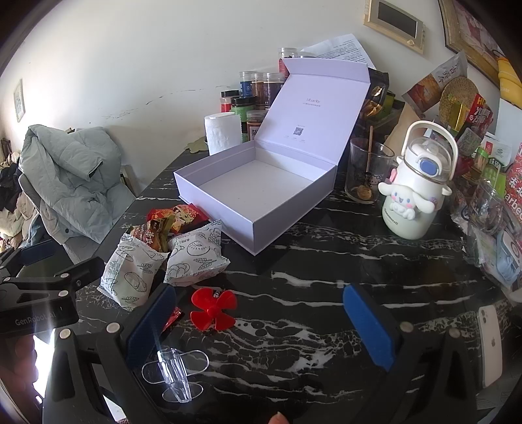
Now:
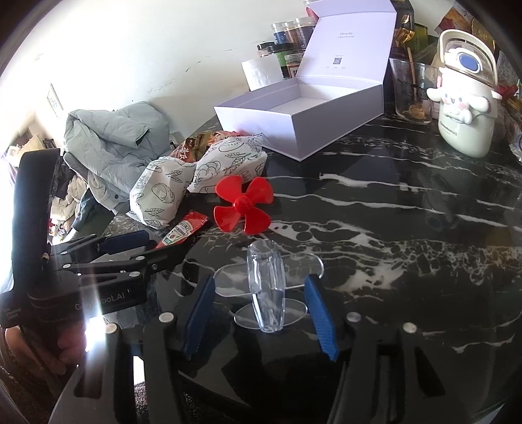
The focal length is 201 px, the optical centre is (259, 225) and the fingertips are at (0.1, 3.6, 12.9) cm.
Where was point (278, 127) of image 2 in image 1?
[237, 223]
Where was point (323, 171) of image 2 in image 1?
[274, 269]
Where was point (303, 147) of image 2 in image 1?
[258, 243]
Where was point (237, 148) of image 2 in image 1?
[204, 253]
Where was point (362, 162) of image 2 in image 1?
[308, 259]
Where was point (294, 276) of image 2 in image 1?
[256, 363]
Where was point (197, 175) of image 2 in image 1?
[169, 274]
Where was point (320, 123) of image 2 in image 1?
[275, 221]
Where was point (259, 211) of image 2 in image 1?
[226, 316]
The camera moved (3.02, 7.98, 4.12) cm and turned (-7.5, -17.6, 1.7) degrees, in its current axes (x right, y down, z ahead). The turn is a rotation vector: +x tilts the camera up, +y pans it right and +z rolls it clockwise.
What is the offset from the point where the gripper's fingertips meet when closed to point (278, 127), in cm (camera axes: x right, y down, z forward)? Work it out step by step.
In image 1: (237, 223)
Lens distortion: too large to triangulate
Estimated depth ≈ 21.6 cm
Right of the camera ≈ 2.2 cm
Down from the camera ≈ -11.6 cm
Offset = (right, down, depth) − fingertips = (2.2, -11.6, 21.6) − (0.1, 3.6, 12.9) = (2.1, -15.2, 8.7) cm
Would the fingertips close on that exact spot? no
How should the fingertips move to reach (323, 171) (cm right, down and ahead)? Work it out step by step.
In image 1: (274, 269)
Lens distortion: small
Corrected for the turn = (274, 269) rotated by (7.5, 17.6, -1.7) degrees = (340, 243)
Parallax in y = 243 − 171 = 72 px
Pixels from centre = 243 − 225 = 18 px
Depth = (focal length × move down − pixels from centre × move ahead) ÷ parallax = (201 × 7.98 − 18 × 4.12) ÷ 72 = (1603.98 − 74.16) ÷ 72 = 1529.82 ÷ 72 = 21.2 cm
Right of the camera ≈ 7.3 cm
Down from the camera ≈ -6.2 cm
Offset = (right, down, depth) − fingertips = (7.3, -6.2, 21.2) − (0.1, 3.6, 12.9) = (7.2, -9.8, 8.3) cm
Would the fingertips close on that exact spot? no
